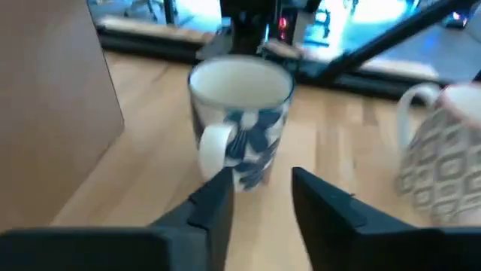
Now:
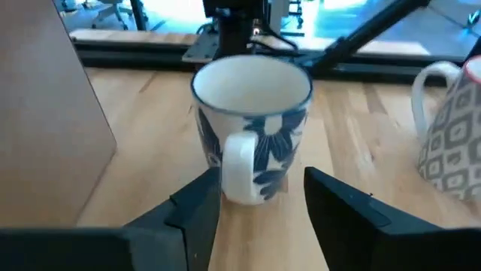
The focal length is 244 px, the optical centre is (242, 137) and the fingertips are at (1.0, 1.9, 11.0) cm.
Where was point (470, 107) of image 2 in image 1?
[438, 128]
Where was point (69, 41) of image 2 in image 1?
[94, 31]
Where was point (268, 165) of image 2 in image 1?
[245, 155]
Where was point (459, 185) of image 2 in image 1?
[427, 201]
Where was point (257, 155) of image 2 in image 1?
[235, 144]
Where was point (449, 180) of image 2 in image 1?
[419, 195]
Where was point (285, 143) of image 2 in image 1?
[261, 137]
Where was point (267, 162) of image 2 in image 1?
[245, 152]
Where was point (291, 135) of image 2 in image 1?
[268, 130]
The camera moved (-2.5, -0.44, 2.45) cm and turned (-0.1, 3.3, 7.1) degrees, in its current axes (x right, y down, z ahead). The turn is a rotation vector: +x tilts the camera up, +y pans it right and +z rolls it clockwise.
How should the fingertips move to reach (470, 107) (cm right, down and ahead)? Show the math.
In image 1: (438, 128)
Lens distortion: small
Corrected for the turn = (438, 128) rotated by (0.1, -3.3, -7.1) degrees = (413, 106)
Parallax in x = 413 - 470 = -57 px
Pixels from centre = 413 - 242 = 171 px
Depth = (focal length * move right - pixels from centre * move ahead) / parallax = (244 * (-2.5) - 171 * 2.45) / (-57) = (-610 - 418.95) / (-57) = -1028.95 / (-57) = 18.1 cm
Right of the camera ≈ 17.1 cm
Down from the camera ≈ -2.3 cm
Offset = (right, down, depth) - fingertips = (17.1, -2.3, 18.1) - (1.0, 1.9, 11.0) = (16.1, -4.2, 7.1) cm
Between the fingers? no
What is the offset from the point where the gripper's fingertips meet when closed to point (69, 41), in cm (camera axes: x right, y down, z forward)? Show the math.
In image 1: (94, 31)
Lens distortion: small
Corrected for the turn = (94, 31) rotated by (0.1, -3.3, -7.1) degrees = (61, 47)
Parallax in x = 61 - 69 = -8 px, too small to triangulate
Depth ≈ 18.6 cm
Right of the camera ≈ -13.4 cm
Down from the camera ≈ -7.4 cm
Offset = (right, down, depth) - fingertips = (-13.4, -7.4, 18.6) - (1.0, 1.9, 11.0) = (-14.4, -9.3, 7.6) cm
Between the fingers? no
